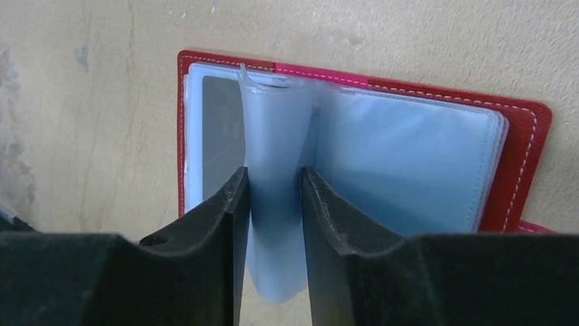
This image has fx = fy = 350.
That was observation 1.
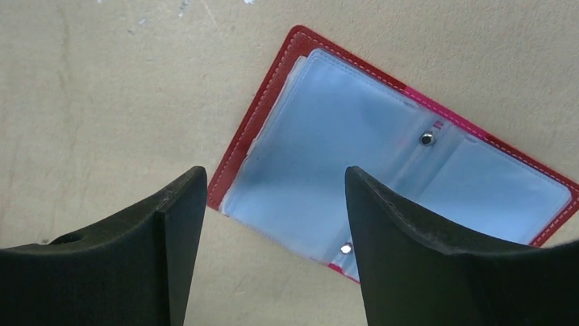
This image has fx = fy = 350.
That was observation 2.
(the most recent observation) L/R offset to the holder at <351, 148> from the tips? Right 3.7cm.
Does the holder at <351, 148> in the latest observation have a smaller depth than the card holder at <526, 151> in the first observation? No.
